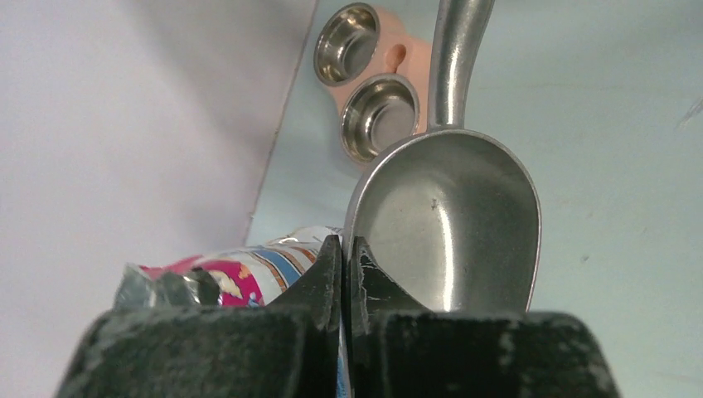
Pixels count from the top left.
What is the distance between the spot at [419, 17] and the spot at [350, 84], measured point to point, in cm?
14.8 cm.
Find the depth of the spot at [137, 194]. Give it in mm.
578 mm.
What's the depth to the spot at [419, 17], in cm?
53.9 cm.
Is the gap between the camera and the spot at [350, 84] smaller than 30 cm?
No.
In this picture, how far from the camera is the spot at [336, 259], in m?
0.113 m.
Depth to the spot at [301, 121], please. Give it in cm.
67.5 cm.
